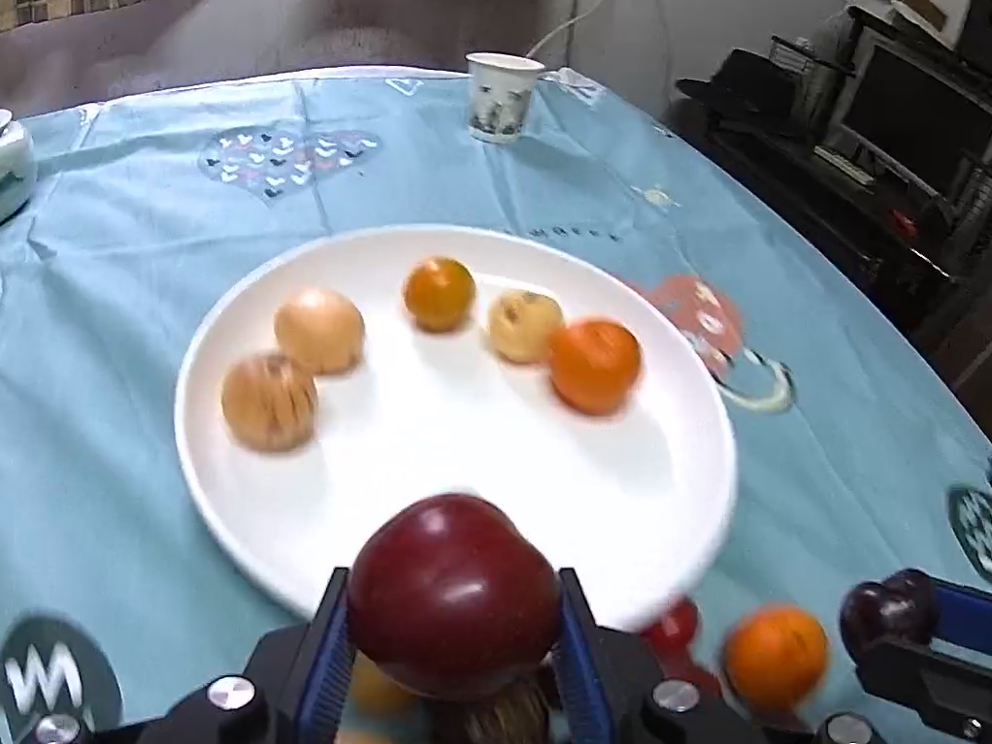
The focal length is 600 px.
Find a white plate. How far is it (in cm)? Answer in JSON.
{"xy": [626, 499], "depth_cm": 26.7}
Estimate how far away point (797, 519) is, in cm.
27.6
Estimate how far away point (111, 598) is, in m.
0.205
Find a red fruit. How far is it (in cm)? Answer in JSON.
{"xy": [453, 603], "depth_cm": 9.6}
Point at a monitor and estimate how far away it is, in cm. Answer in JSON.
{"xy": [901, 109], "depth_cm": 98.9}
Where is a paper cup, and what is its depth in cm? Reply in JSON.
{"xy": [502, 82], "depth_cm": 49.1}
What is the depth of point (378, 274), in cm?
33.2
